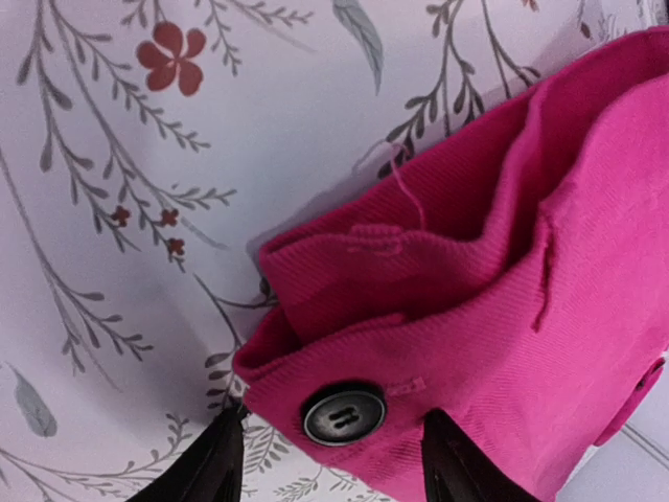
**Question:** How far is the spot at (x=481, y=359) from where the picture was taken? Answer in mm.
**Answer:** About 87 mm from the camera.

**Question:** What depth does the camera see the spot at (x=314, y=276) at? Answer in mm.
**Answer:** The spot at (x=314, y=276) sits about 76 mm away.

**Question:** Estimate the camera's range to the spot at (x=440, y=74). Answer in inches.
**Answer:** Close to 3.1 in.

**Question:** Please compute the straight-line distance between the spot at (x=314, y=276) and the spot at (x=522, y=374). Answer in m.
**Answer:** Straight line: 0.097 m.

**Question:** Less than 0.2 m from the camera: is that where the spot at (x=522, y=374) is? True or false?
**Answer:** True.

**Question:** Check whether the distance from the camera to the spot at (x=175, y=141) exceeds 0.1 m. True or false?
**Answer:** False.

